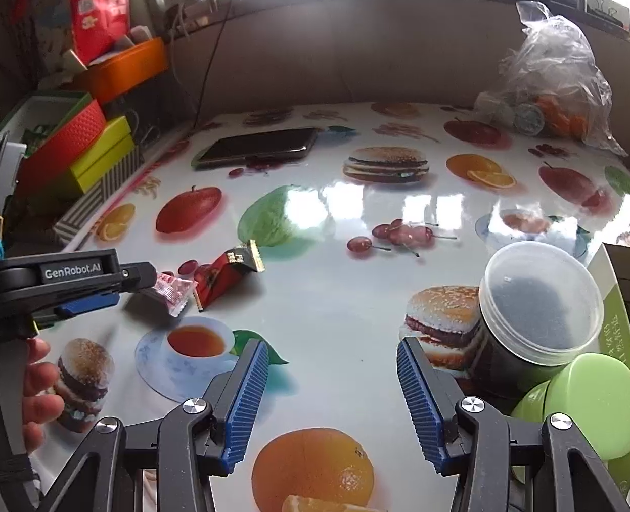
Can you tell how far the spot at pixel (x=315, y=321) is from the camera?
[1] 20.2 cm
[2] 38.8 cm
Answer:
[1] 20.2 cm
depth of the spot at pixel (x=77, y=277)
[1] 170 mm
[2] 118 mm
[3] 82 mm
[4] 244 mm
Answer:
[2] 118 mm
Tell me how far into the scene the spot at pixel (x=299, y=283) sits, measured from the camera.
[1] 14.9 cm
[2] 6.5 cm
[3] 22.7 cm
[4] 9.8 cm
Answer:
[3] 22.7 cm
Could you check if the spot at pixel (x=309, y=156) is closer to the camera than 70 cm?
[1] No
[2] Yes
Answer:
[2] Yes
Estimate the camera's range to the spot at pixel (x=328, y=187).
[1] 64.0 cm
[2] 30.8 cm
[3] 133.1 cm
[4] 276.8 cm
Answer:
[2] 30.8 cm
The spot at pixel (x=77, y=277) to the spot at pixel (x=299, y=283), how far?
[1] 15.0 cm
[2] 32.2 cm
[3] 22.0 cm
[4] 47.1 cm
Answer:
[1] 15.0 cm
